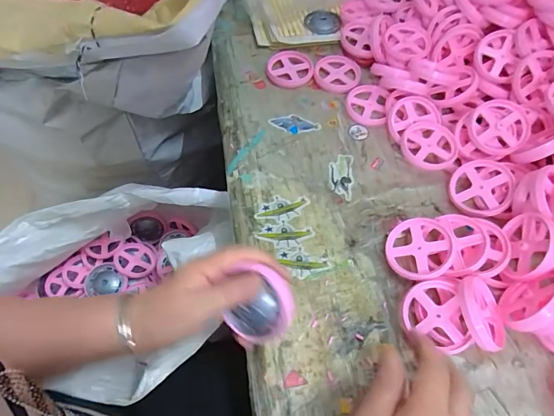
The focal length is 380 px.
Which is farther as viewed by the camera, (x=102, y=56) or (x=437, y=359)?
(x=102, y=56)

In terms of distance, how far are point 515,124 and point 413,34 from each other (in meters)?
0.192

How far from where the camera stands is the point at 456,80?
483mm

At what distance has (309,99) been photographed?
0.521 metres

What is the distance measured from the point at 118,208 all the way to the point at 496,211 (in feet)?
1.561

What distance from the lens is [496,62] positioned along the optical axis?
47.9cm

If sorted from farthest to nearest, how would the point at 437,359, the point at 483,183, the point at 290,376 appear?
the point at 483,183
the point at 290,376
the point at 437,359

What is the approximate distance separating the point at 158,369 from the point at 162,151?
16.16 inches

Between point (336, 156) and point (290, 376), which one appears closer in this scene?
point (290, 376)

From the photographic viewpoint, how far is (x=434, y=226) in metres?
0.388

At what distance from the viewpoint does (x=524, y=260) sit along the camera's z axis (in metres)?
0.356

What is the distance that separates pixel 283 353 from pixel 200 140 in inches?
20.47

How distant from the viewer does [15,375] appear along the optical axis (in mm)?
227

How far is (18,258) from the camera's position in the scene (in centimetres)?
54.2

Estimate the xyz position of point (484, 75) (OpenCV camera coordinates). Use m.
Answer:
(0.266, -0.170, 0.487)

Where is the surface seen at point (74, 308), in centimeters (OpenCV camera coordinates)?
(-16.5, 8.2, 30.9)

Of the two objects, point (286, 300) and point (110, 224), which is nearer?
point (286, 300)

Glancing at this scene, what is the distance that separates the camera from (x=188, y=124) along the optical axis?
0.677m

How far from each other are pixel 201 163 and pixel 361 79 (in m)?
0.373

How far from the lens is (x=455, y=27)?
51.2cm

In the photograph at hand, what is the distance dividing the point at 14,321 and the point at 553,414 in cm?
44.5

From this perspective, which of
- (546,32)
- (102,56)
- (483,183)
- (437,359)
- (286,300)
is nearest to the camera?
(437,359)

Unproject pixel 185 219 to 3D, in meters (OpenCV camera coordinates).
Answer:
(-0.164, 0.021, 0.681)
